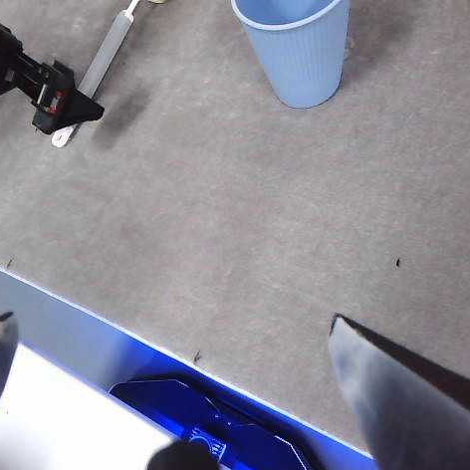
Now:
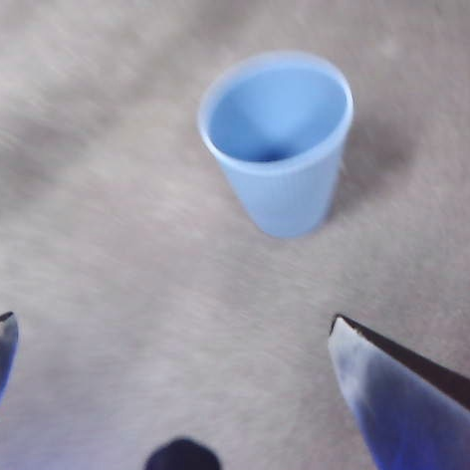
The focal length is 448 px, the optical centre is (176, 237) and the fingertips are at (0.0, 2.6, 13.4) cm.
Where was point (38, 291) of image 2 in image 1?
[106, 176]
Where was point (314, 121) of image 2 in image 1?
out of view
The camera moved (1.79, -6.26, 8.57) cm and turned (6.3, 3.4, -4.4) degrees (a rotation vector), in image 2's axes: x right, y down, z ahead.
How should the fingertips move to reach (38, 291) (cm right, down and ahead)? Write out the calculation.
In image 1: (106, 176)
Lens distortion: small
Corrected for the turn = (106, 176) rotated by (-6.3, -3.4, 4.4) degrees = (82, 219)
Parallax in y = 219 − 291 = -72 px
Pixels from centre = 219 − 237 = -18 px
Depth = (focal length × move down − pixels from centre × move ahead) / parallax = (448 × (-6.26) − (-18) × 8.57) / (-72) = (-2804.48 − (-154.26)) / (-72) = -2650.22 / (-72) = 36.8 cm
Right of the camera = (x − centre x) × depth / focal length = (38 − 176) × 36.8 / 448 = -11.3 cm
Down from the camera = (y − centre y) × depth / focal length = (291 − 237) × 36.8 / 448 = 4.4 cm
From the fingertips = (right, down, depth) − fingertips = (-11.3, 4.4, 36.8) − (0.0, 2.6, 13.4) = (-11.3, 1.8, 23.4) cm
Between the fingers? no
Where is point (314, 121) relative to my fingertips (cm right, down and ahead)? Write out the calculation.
In image 1: out of view, so can't triangulate
Estimated depth ≈ 28.7 cm
Right of the camera = (x − centre x) × depth / focal length = (314 − 176) × 28.7 / 448 = 8.8 cm
Down from the camera = (y − centre y) × depth / focal length = (121 − 237) × 28.7 / 448 = -7.4 cm
From the fingertips = (right, down, depth) − fingertips = (8.8, -7.4, 28.7) − (0.0, 2.6, 13.4) = (8.8, -10.0, 15.3) cm
Between the fingers? no
